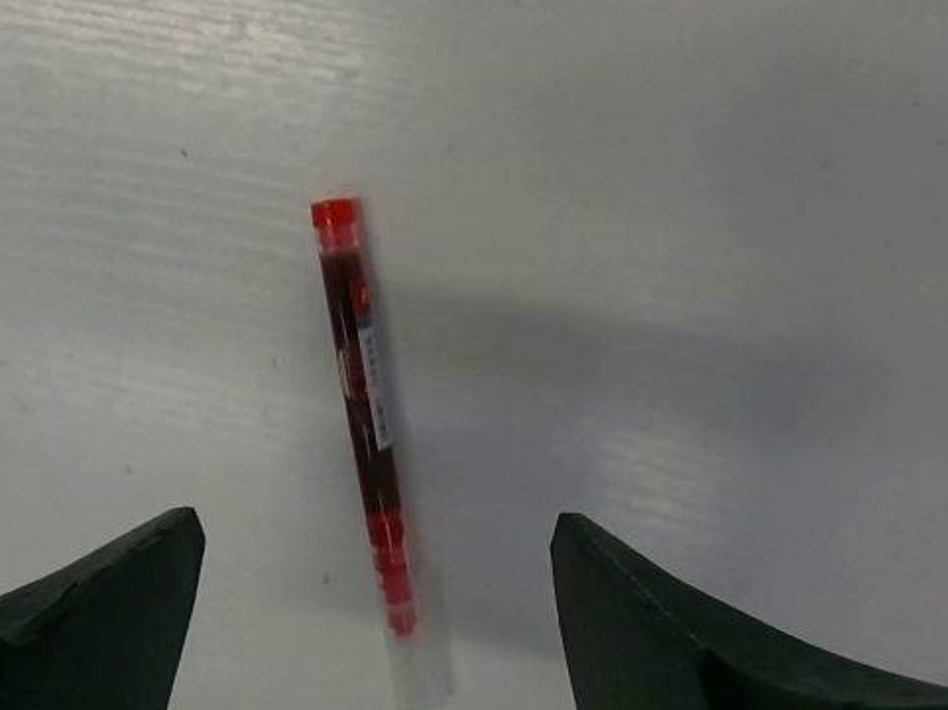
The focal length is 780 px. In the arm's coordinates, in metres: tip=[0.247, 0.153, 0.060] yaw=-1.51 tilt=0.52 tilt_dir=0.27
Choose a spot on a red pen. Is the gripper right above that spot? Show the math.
Red pen: pixel (335, 219)
Spot straight below the gripper: (402, 443)
Offset right in the picture ≈ -0.014 m
Offset up in the picture ≈ 0.054 m
Picture right, in the arm's axes = (cos(yaw), sin(yaw)) = (cos(-1.51), sin(-1.51)) = (0.061, -0.998)
Picture up, in the arm's axes = (-sin(yaw), cos(yaw)) = (0.998, 0.061)
Move = offset right × picture right + offset up × picture up = -0.014 × (0.061, -0.998) + 0.054 × (0.998, 0.061) = (0.053, 0.017) m
Target = tip + move = (0.247, 0.153) + (0.053, 0.017) = (0.300, 0.170) m
Length of the move = √(0.053² + 0.017²) = 0.056 m
Lined up (within 0.02 m)? 0.056 ≥ 0.02, so no
